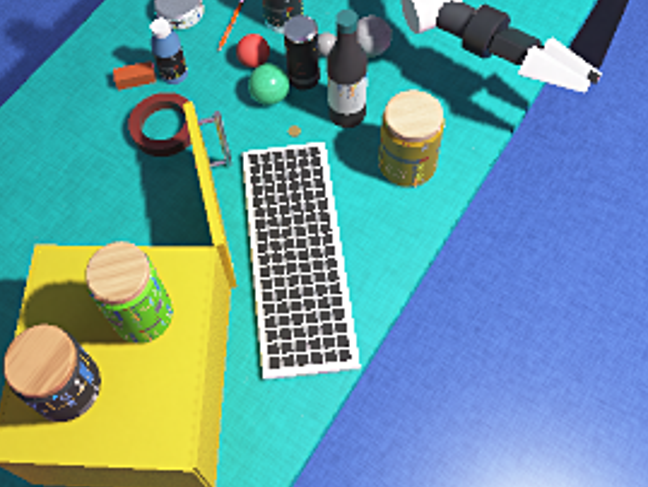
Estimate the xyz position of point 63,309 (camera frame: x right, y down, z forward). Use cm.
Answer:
(-32.6, 8.4, 100.7)

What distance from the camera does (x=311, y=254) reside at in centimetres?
117.8

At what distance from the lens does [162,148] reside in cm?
125.3

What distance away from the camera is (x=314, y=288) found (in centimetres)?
116.0

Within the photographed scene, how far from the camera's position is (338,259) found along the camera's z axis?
1.18 metres

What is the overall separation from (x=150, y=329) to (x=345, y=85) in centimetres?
46.9

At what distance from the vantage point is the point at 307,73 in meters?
1.28

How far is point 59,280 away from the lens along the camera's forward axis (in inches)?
40.30

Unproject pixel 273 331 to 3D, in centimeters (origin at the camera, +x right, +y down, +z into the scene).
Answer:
(-7.1, 11.9, 113.1)

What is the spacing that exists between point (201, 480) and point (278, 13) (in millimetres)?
752

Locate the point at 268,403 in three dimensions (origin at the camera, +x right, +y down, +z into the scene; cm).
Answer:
(-7.5, 21.1, 110.6)

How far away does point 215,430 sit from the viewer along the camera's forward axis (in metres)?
1.06

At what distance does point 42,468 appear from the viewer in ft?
3.14

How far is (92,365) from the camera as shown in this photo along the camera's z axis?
93.6 cm
